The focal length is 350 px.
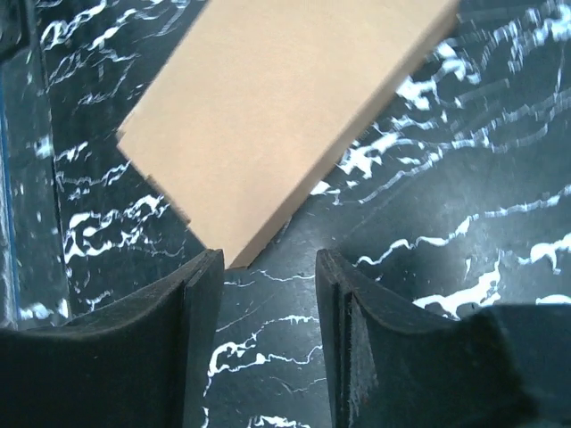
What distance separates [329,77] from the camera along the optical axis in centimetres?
20.0

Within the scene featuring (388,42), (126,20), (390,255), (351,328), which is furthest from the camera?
(126,20)

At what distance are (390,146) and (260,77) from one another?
3.60 inches

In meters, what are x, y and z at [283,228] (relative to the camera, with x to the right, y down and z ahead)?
(-0.002, 0.008, 0.237)

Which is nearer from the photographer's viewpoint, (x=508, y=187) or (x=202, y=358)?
(x=202, y=358)

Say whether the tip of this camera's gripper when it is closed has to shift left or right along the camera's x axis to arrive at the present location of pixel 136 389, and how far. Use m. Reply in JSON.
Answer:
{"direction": "left", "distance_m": 0.018}

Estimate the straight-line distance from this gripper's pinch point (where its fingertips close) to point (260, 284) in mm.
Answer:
96

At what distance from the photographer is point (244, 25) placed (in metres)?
0.23

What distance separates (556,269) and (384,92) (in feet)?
0.43

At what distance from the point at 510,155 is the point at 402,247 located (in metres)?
0.08

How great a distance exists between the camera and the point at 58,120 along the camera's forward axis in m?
0.34

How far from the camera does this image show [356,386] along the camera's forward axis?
7.0 cm

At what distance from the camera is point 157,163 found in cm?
24.2

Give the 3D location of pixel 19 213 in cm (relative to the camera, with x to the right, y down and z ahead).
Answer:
(-26.8, -0.4, 34.9)

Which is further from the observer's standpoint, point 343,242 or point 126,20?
point 126,20

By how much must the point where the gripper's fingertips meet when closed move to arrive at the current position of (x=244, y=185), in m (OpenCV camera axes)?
(-0.017, -0.036, 0.066)

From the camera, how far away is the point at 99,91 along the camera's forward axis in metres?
0.32

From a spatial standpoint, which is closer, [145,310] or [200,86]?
[145,310]

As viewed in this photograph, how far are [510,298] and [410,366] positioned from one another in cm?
17.1

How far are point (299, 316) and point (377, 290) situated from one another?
140 millimetres

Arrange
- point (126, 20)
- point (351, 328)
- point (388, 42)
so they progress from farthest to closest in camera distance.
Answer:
point (126, 20) → point (388, 42) → point (351, 328)

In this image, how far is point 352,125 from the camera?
0.20m

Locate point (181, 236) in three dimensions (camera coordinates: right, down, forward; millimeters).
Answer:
(-80, 15, 269)

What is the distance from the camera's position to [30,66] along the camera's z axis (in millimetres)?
363

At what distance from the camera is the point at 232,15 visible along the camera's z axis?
0.751 feet

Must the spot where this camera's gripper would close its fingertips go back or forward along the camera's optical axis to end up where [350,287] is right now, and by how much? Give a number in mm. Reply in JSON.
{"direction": "back", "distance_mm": 53}
